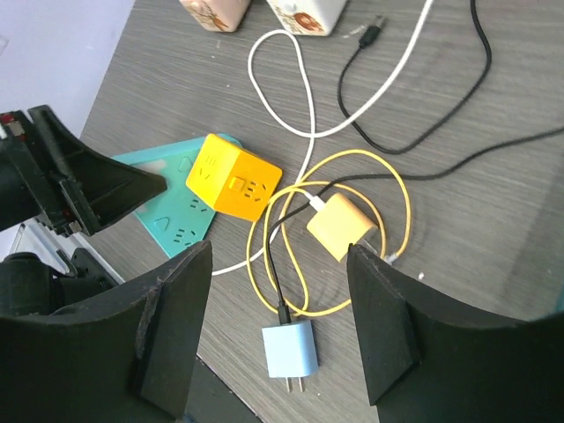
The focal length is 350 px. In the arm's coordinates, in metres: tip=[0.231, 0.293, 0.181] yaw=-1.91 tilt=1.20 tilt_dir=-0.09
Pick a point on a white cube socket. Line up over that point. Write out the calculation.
White cube socket: pixel (300, 17)
Going straight down, the gripper lands at: (385, 275)
Offset right in the picture ≈ -0.050 m
Offset up in the picture ≈ 0.242 m
Picture right, in the arm's axes = (cos(yaw), sin(yaw)) = (cos(-1.91), sin(-1.91)) = (-0.333, -0.943)
Picture up, in the arm's axes = (-sin(yaw), cos(yaw)) = (0.943, -0.333)
Move = offset right · picture right + offset up · picture up = -0.050 · (-0.333, -0.943) + 0.242 · (0.943, -0.333) = (0.245, -0.033) m
New position = tip + move = (0.231, 0.293) + (0.245, -0.033) = (0.476, 0.260) m
Distance to move = √(0.245² + (-0.033)²) = 0.247 m
Lined up to begin with (within 0.02 m)? 0.247 ≥ 0.02, so no
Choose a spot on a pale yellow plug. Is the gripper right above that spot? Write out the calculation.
Pale yellow plug: pixel (339, 225)
Going straight down, the gripper lands at: (385, 275)
Offset right in the picture ≈ -0.026 m
Offset up in the picture ≈ 0.040 m
Picture right, in the arm's axes = (cos(yaw), sin(yaw)) = (cos(-1.91), sin(-1.91)) = (-0.333, -0.943)
Picture up, in the arm's axes = (-sin(yaw), cos(yaw)) = (0.943, -0.333)
Move = offset right · picture right + offset up · picture up = -0.026 · (-0.333, -0.943) + 0.040 · (0.943, -0.333) = (0.046, 0.011) m
New position = tip + move = (0.231, 0.293) + (0.046, 0.011) = (0.277, 0.304) m
Distance to move = √(0.046² + 0.011²) = 0.047 m
Lined up (within 0.02 m)? 0.047 ≥ 0.02, so no
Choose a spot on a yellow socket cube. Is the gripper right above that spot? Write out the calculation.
Yellow socket cube: pixel (232, 180)
Going straight down, the gripper lands at: (385, 275)
Offset right in the picture ≈ -0.112 m
Offset up in the picture ≈ 0.082 m
Picture right, in the arm's axes = (cos(yaw), sin(yaw)) = (cos(-1.91), sin(-1.91)) = (-0.333, -0.943)
Picture up, in the arm's axes = (-sin(yaw), cos(yaw)) = (0.943, -0.333)
Move = offset right · picture right + offset up · picture up = -0.112 · (-0.333, -0.943) + 0.082 · (0.943, -0.333) = (0.115, 0.078) m
New position = tip + move = (0.231, 0.293) + (0.115, 0.078) = (0.346, 0.371) m
Distance to move = √(0.115² + 0.078²) = 0.139 m
Lined up (within 0.02 m)? 0.139 ≥ 0.02, so no
